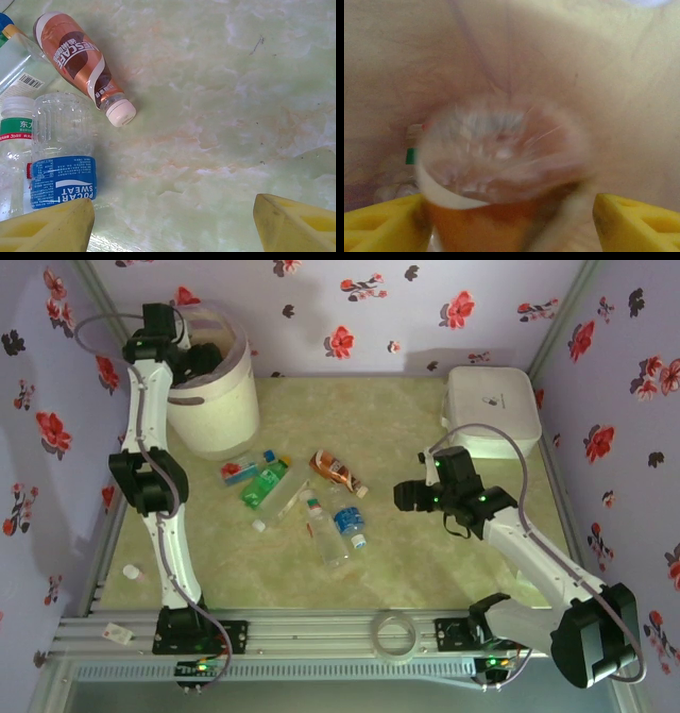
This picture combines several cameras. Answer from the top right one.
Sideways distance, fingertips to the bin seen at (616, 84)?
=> right by 6.3 centimeters
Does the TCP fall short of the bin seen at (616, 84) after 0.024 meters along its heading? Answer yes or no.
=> yes
